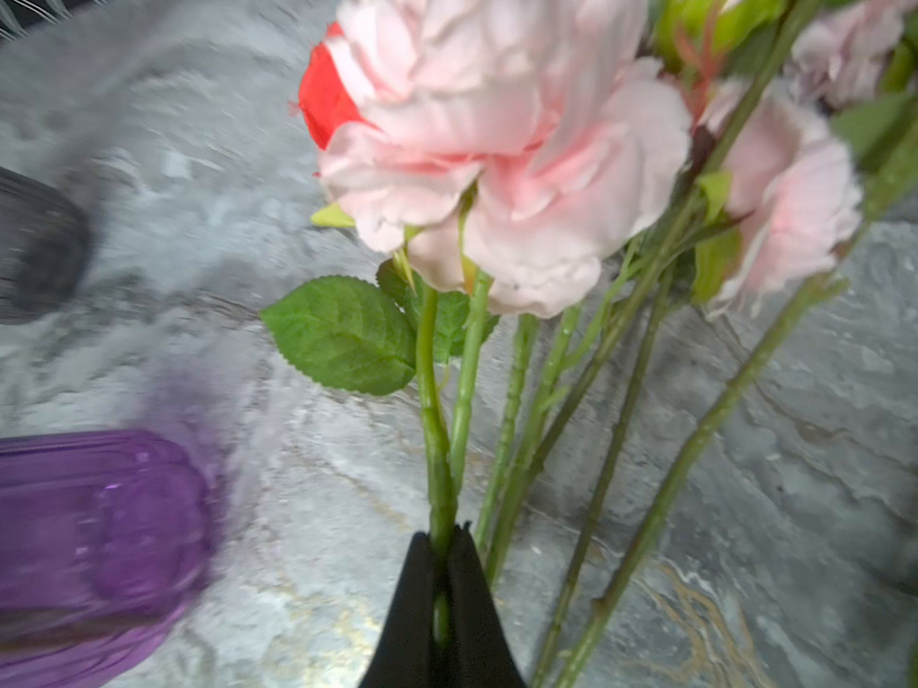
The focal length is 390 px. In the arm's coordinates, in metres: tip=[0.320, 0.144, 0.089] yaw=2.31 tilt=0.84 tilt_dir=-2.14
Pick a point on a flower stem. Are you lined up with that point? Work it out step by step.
Flower stem: pixel (545, 660)
Spot straight below the gripper: (445, 557)
Gap right in the picture ~ 0.018 m
Gap up in the picture ~ -0.044 m
Picture right, in the arm's axes = (cos(yaw), sin(yaw)) = (cos(2.31), sin(2.31)) = (-0.674, 0.739)
Picture up, in the arm's axes = (-sin(yaw), cos(yaw)) = (-0.739, -0.674)
Move = gap right * picture right + gap up * picture up = 0.018 * (-0.674, 0.739) + (-0.044) * (-0.739, -0.674) = (0.020, 0.043) m
Goal = tip + move = (0.320, 0.144) + (0.020, 0.043) = (0.340, 0.187) m
Length of the move = sqrt(0.020**2 + 0.043**2) = 0.047 m
Lined up (within 0.02 m)? 0.047 >= 0.02, so no
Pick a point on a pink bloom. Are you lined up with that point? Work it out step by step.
Pink bloom: pixel (794, 199)
Spot straight below the gripper: (445, 557)
Gap right in the picture ~ 0.099 m
Gap up in the picture ~ 0.088 m
Picture right, in the arm's axes = (cos(yaw), sin(yaw)) = (cos(2.31), sin(2.31)) = (-0.674, 0.739)
Picture up, in the arm's axes = (-sin(yaw), cos(yaw)) = (-0.739, -0.674)
Move = gap right * picture right + gap up * picture up = 0.099 * (-0.674, 0.739) + 0.088 * (-0.739, -0.674) = (-0.132, 0.014) m
Goal = tip + move = (0.320, 0.144) + (-0.132, 0.014) = (0.188, 0.158) m
Length of the move = sqrt((-0.132)**2 + 0.014**2) = 0.133 m
Lined up (within 0.02 m)? 0.133 >= 0.02, so no
